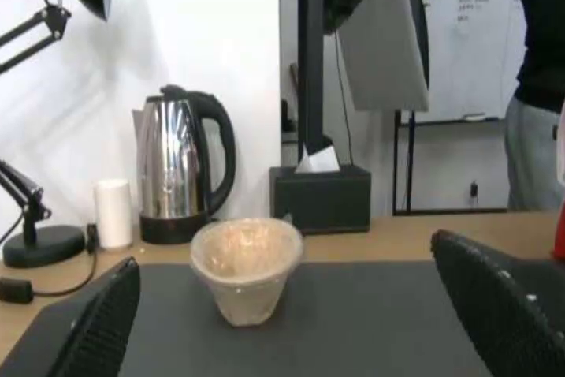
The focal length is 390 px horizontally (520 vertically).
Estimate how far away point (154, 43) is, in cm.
83.9
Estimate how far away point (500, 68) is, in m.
2.58
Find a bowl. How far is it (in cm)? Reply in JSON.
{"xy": [245, 259], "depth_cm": 57.5}
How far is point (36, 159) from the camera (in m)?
0.90
